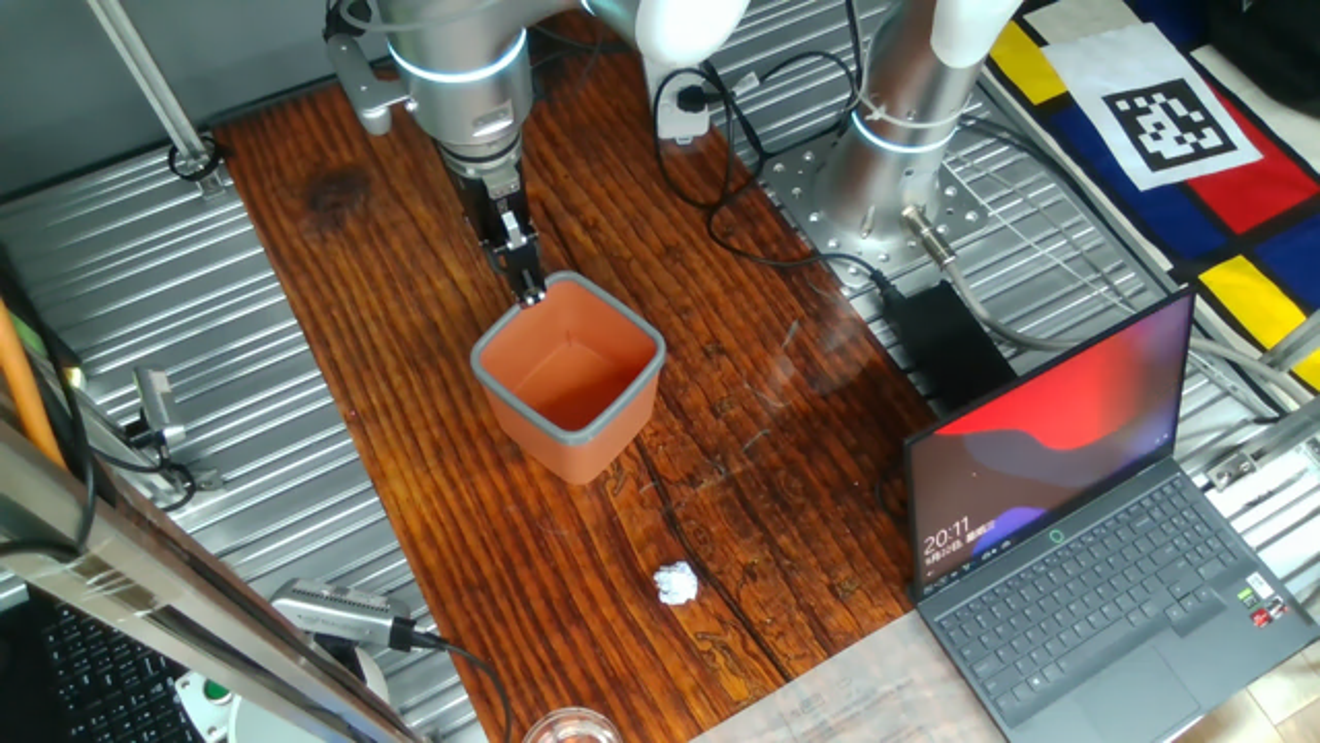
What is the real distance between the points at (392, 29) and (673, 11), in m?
0.198
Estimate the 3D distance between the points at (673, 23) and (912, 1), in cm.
41.0
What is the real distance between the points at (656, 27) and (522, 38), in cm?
13.7
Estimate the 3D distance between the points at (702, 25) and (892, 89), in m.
0.448
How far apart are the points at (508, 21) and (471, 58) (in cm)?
3.7
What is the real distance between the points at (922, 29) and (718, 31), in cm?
37.4
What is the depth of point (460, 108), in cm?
70.5
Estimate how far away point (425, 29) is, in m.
0.638
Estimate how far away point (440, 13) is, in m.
0.625
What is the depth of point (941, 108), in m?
1.024
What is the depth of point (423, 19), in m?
0.630
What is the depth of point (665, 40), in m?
0.626
